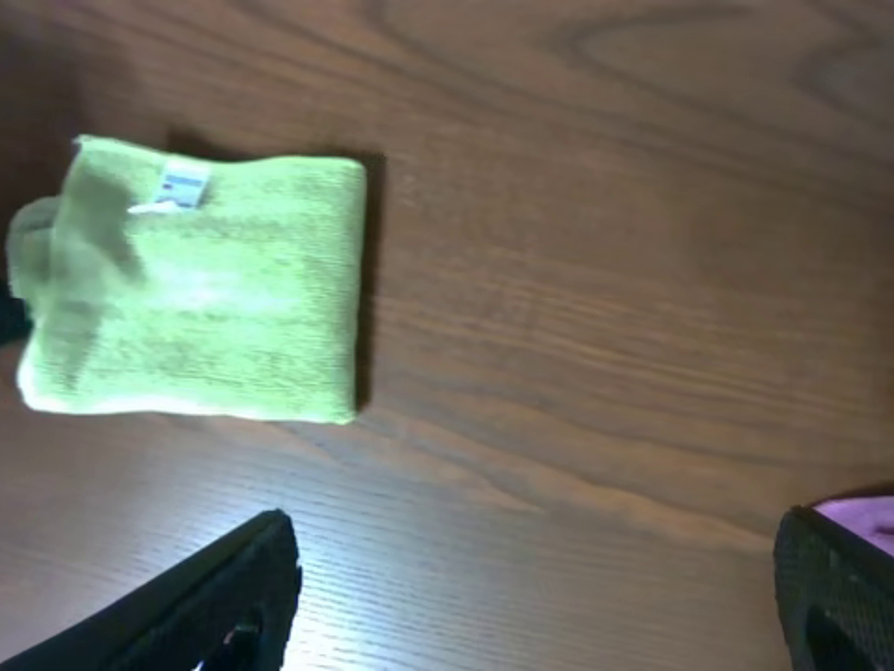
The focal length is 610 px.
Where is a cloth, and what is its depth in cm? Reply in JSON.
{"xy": [194, 301], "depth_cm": 29.2}
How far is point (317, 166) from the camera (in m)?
0.293
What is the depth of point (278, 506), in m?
0.305
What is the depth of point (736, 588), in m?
0.303
